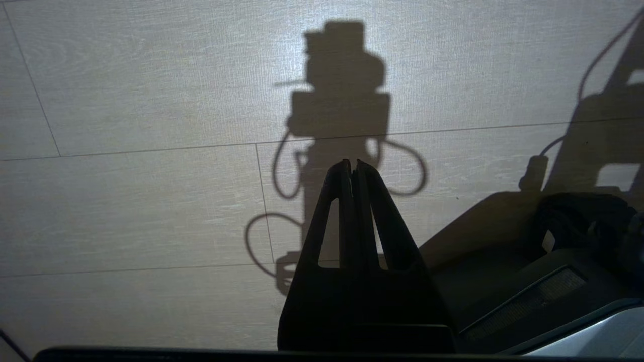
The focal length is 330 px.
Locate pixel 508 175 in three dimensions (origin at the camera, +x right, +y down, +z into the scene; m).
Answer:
(0.266, -0.012, 0.467)

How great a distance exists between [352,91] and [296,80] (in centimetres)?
7.5

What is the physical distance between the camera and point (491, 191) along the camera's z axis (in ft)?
1.561

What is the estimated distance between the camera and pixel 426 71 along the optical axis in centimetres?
42.0

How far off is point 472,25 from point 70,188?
0.604m

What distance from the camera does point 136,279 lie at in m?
0.544

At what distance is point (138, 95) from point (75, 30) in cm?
10.2

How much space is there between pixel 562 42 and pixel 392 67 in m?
0.211

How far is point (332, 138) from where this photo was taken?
45.2cm

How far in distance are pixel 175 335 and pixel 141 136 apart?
364 millimetres

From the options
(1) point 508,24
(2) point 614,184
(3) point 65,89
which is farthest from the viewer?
(2) point 614,184

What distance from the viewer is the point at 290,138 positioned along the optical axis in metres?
0.453

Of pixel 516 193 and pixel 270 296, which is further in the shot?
pixel 270 296

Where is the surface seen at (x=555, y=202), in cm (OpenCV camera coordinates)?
(31.7, 2.7, 44.2)

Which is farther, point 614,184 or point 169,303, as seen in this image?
point 169,303

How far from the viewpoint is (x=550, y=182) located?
0.470m

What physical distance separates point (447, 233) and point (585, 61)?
28.5cm

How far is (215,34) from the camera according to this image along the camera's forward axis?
408 millimetres

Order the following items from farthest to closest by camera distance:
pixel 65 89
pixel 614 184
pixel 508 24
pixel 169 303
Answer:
1. pixel 169 303
2. pixel 614 184
3. pixel 65 89
4. pixel 508 24

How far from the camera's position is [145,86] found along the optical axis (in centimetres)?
43.3

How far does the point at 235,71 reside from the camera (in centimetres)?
42.3

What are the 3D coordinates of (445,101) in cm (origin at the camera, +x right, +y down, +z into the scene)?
(16.2, -10.8, 43.3)

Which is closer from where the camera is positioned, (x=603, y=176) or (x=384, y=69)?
(x=384, y=69)
